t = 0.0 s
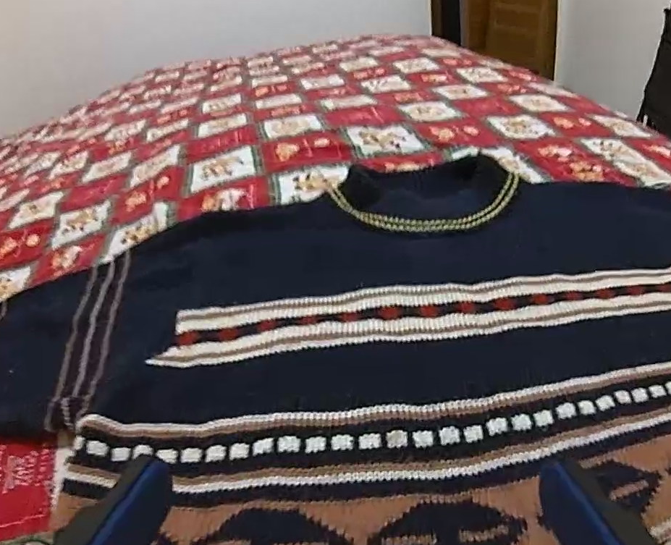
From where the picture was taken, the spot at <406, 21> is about two hundred twelve centimetres away.
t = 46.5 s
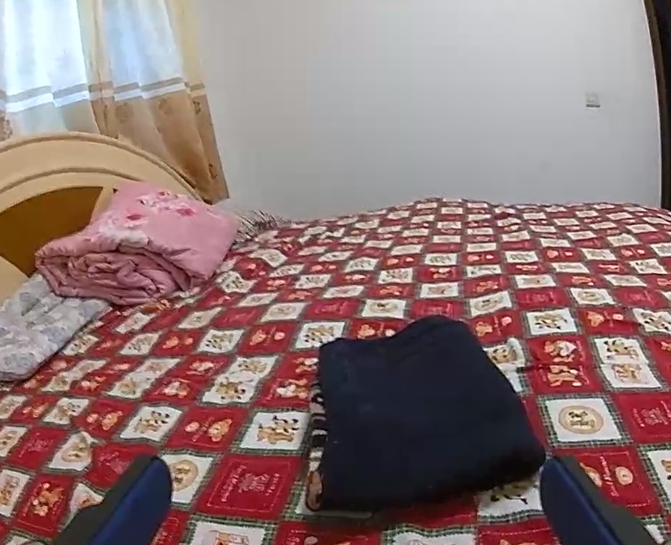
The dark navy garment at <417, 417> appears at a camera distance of forty centimetres.
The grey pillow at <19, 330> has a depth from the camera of eighty-six centimetres.
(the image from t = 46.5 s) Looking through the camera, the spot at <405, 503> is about thirty-three centimetres away.
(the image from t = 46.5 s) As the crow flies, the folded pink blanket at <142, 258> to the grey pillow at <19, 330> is thirty-seven centimetres.
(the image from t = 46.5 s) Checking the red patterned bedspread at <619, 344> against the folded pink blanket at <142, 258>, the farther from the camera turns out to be the folded pink blanket.
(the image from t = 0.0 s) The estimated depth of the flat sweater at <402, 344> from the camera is twenty-four centimetres.
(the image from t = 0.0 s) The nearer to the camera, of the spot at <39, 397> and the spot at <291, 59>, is the spot at <39, 397>.
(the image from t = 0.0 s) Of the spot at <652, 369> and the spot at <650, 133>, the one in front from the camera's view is the spot at <652, 369>.
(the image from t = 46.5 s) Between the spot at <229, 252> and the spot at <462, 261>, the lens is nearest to the spot at <462, 261>.
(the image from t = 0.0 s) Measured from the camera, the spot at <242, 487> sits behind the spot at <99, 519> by eleven centimetres.
